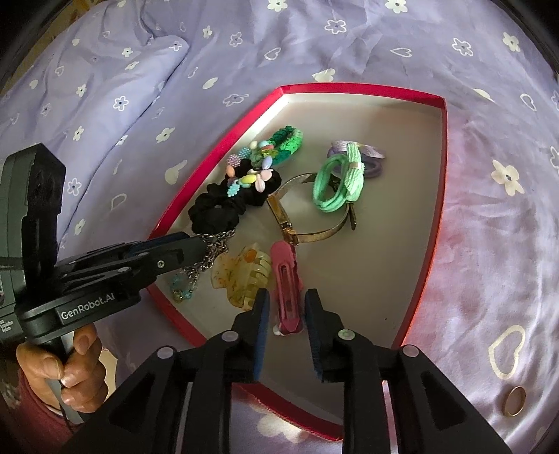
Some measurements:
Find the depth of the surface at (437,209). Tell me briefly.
10.4cm from the camera.

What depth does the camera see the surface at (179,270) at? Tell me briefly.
17.0cm.

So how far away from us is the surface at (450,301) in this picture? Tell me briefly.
Roughly 9.8cm from the viewpoint.

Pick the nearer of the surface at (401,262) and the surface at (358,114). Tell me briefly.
Pretty sure it's the surface at (401,262).

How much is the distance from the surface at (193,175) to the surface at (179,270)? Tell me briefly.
They're about 9.5cm apart.

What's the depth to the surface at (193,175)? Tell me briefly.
Its depth is about 19.6cm.

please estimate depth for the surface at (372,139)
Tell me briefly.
Somewhere near 17.2cm.

